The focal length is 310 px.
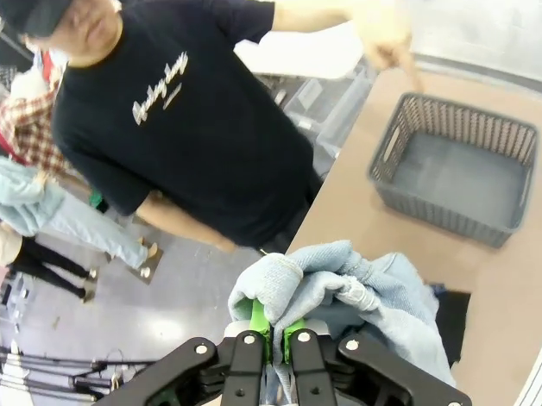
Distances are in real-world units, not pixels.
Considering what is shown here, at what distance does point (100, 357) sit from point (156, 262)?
3.308ft

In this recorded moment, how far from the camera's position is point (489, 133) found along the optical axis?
51.7 cm

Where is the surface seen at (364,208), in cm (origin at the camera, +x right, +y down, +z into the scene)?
(20.5, 1.1, 66.3)

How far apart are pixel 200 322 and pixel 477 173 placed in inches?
67.50

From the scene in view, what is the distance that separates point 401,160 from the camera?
65.9 cm

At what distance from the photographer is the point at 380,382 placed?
0.080m

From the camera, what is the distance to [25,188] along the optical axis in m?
1.267

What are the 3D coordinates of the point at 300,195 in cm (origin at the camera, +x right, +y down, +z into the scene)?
(8.3, -2.2, 86.9)

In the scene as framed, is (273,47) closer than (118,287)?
Yes

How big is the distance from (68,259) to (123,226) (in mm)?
639

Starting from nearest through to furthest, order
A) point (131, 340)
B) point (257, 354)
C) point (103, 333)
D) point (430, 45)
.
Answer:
1. point (257, 354)
2. point (430, 45)
3. point (131, 340)
4. point (103, 333)

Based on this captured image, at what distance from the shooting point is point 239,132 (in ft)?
2.139

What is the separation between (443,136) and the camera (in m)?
0.627

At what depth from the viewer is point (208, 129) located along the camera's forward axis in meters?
0.604

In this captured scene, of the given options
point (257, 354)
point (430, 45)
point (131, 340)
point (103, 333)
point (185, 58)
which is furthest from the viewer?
point (103, 333)

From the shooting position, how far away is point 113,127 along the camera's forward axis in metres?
0.501

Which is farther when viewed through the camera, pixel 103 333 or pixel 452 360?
pixel 103 333

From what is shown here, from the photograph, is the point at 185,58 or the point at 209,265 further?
the point at 209,265

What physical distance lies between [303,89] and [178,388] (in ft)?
6.993

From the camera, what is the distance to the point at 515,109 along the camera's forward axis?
1.824ft

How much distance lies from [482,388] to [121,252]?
2.085 meters

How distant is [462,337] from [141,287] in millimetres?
2251

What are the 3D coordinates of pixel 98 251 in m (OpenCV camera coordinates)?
(-1.666, 0.468, 2.688)
